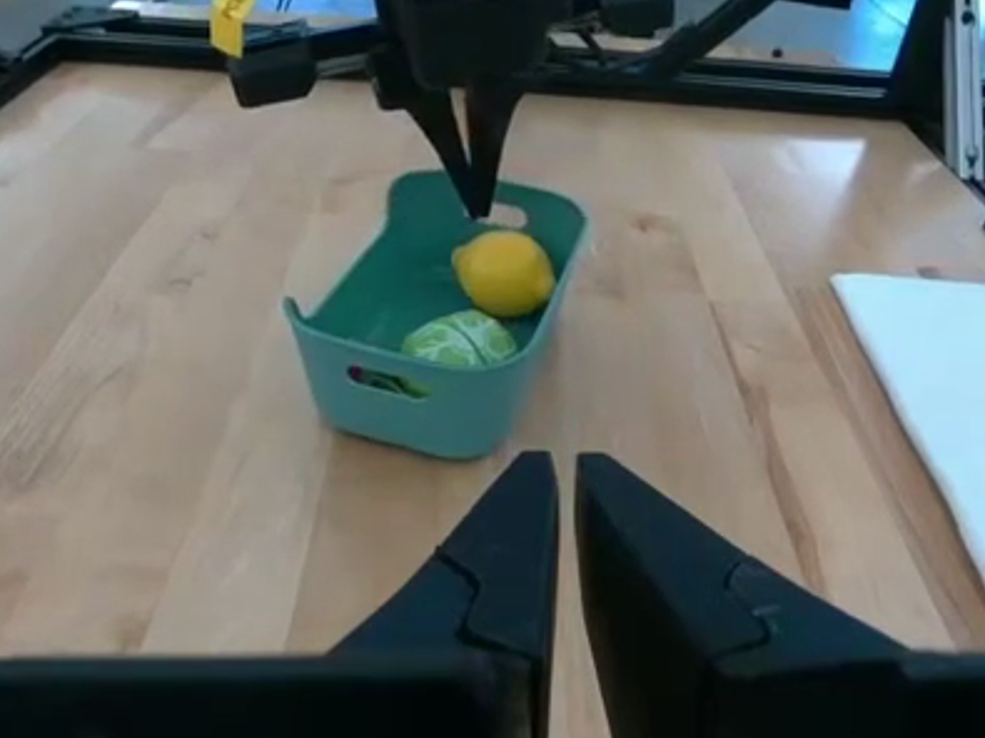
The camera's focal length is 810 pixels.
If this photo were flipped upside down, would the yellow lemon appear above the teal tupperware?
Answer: no
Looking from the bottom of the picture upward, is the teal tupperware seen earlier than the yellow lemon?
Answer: yes
